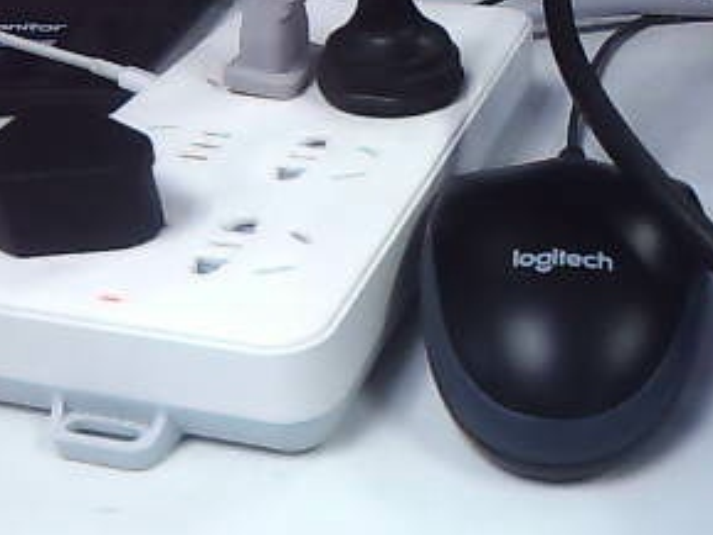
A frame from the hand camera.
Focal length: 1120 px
[request] What gripper opening do I need for the black Logitech mouse in m? Answer in JSON.
[reply] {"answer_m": 0.058}
[request] what is distance of the white power strip to the camera
In m, please. Answer in JSON.
[reply] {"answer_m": 0.216}
[request] How much is the distance from the black Logitech mouse seen at (558,289) to the white power strip seen at (235,326) in m? Answer in JSON.
[reply] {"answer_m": 0.063}
